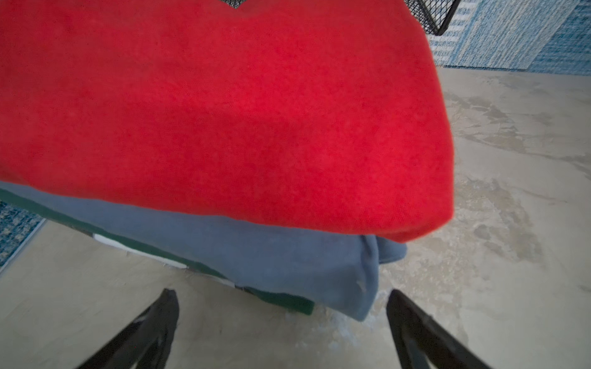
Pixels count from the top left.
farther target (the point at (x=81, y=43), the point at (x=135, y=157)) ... point at (x=81, y=43)
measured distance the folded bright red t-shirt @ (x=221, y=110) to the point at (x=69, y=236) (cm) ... 19.7
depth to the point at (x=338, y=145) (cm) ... 8.5
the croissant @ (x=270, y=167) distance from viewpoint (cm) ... Not in the image
